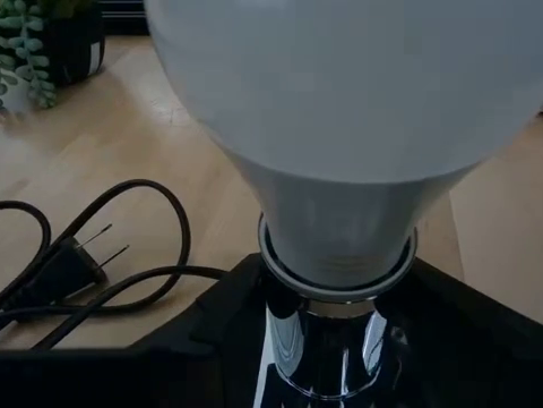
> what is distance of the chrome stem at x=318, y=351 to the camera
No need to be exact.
About 0.10 m.
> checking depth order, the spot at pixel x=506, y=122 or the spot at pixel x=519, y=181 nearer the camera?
That's the spot at pixel x=506, y=122.
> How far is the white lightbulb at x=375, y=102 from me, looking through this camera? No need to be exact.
Close to 0.05 m.
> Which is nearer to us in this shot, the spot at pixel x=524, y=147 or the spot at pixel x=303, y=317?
Should be the spot at pixel x=303, y=317.
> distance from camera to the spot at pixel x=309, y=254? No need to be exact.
0.08 m or so.
